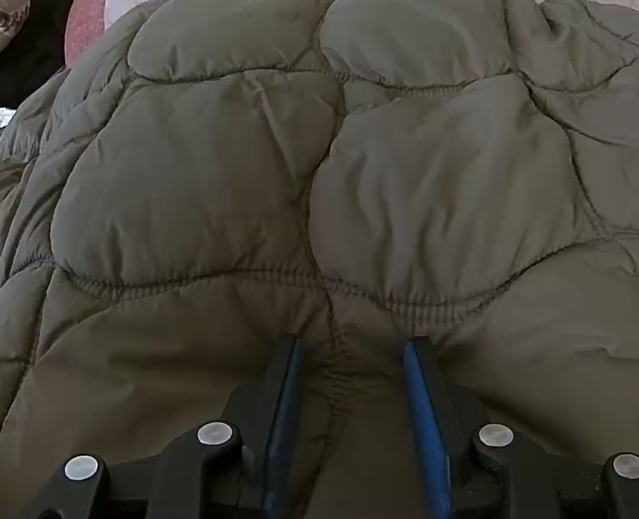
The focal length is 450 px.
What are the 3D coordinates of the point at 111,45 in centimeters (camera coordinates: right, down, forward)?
(-12.0, -11.8, 21.2)

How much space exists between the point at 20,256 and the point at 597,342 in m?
0.20

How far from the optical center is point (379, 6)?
0.19 meters

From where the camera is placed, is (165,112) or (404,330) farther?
(165,112)

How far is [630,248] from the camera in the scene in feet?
0.40

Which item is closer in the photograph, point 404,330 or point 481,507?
point 481,507

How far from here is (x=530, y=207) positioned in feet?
0.43

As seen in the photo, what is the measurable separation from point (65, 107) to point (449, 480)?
0.24 metres

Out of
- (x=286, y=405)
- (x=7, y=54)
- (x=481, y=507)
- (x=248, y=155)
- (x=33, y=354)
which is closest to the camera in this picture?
(x=481, y=507)

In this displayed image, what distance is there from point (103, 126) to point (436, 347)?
6.17 inches

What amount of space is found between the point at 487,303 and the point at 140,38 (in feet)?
0.68

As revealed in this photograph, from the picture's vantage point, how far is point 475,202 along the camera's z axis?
135 millimetres

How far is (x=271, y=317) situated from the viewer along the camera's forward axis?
13.0cm

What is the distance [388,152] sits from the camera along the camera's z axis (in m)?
0.15

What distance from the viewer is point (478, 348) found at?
0.12 metres

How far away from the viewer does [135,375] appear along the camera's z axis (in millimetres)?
110

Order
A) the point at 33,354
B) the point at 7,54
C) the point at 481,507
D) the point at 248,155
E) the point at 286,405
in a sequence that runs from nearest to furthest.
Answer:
the point at 481,507, the point at 286,405, the point at 33,354, the point at 248,155, the point at 7,54

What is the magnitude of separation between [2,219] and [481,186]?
8.19 inches

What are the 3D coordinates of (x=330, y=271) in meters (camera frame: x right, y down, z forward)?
(0.003, 0.004, 0.135)

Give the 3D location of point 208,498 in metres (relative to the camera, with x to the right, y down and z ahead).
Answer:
(-0.019, 0.040, 0.066)

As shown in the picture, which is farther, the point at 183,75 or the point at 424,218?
the point at 183,75

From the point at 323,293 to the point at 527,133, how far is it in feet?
0.31

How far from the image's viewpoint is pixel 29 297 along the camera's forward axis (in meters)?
0.13
